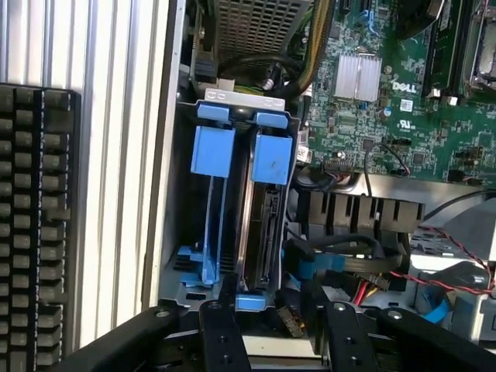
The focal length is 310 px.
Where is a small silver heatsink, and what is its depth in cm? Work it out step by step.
Pixel: (359, 70)
Edge pixels: (355, 98), (360, 54)
Size in pixels = √((360 - 355)² + (98 - 54)²) = 44 px
True size ≈ 4.4 cm
Distance = focal length · true size / size in pixels = 310 · 4.4 / 44 = 31.0 cm
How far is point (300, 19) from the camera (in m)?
0.18
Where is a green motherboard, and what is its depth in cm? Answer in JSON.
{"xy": [445, 142], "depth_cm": 32.6}
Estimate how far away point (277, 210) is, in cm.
18.3
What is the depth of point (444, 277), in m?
0.22
